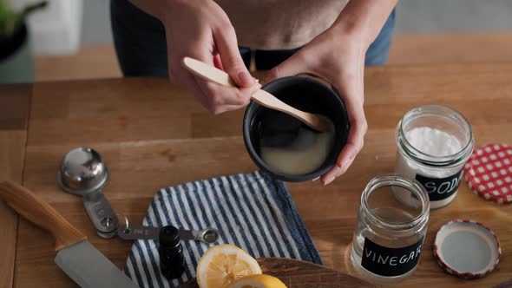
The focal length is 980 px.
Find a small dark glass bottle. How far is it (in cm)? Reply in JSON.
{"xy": [171, 252], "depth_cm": 97.9}
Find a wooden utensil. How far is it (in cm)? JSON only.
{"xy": [256, 97], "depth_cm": 94.2}
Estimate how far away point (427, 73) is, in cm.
118.9
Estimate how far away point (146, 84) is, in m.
1.180
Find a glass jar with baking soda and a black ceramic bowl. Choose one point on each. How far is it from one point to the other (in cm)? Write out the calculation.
Glass jar with baking soda: pixel (433, 152), depth ~ 104.0 cm
Black ceramic bowl: pixel (277, 120), depth ~ 99.4 cm
Difference in the image plane ~ 17.0 cm
Depth difference = 104.0 - 99.4 = 4.6 cm
Total distance = sqrt(difference in the image plane**2 + depth difference**2) = sqrt(17.0**2 + 4.6**2) = 17.6 cm
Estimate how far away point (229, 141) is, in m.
1.128
